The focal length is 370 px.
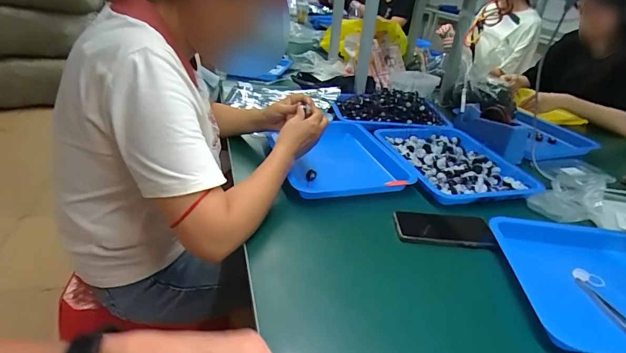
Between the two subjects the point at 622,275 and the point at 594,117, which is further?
the point at 594,117

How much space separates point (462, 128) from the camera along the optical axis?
3.290 feet

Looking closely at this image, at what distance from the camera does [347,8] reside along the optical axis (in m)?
2.51

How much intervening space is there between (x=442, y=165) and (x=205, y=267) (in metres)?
0.53

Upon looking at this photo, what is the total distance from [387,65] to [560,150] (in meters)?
0.61

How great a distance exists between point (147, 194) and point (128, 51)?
184 millimetres

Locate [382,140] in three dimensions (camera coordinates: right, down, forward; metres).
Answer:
(0.173, -0.088, 0.920)

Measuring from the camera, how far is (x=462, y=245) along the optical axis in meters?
0.61

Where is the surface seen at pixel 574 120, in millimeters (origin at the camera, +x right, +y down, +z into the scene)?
(847, -181, 1201)

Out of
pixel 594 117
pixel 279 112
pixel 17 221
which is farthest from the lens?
pixel 17 221

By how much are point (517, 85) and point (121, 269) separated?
56.69 inches

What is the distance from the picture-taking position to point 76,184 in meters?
0.56

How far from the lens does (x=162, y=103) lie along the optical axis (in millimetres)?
464

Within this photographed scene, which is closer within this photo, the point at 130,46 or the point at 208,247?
the point at 130,46

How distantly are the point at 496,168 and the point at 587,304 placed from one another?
0.37 metres

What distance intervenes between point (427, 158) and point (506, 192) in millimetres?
176

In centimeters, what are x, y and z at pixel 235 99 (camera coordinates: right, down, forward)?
(-24.3, -24.3, 117.1)

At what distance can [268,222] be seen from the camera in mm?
618

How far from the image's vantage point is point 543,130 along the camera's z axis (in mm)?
1032

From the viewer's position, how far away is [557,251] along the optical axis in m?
0.60

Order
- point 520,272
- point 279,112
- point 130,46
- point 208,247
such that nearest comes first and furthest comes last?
point 130,46 < point 208,247 < point 520,272 < point 279,112

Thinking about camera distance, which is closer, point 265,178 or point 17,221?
point 265,178

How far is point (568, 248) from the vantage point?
0.60 meters
